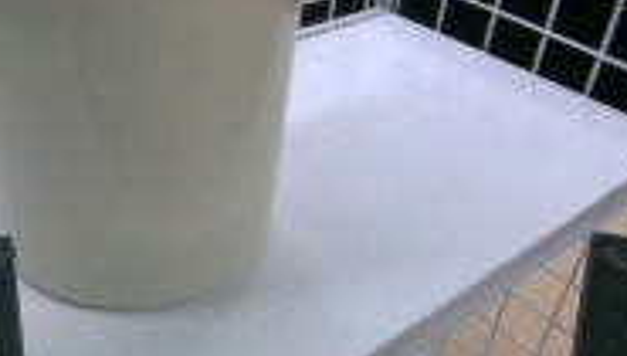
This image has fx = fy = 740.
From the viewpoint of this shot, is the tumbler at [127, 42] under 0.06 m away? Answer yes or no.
no
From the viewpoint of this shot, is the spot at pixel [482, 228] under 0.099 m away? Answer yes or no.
no
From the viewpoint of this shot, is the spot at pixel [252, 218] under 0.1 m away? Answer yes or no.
no
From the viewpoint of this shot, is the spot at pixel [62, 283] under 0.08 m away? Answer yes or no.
no
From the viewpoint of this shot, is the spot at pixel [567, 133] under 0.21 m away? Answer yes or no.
no
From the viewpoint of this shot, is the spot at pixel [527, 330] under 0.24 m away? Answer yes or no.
no
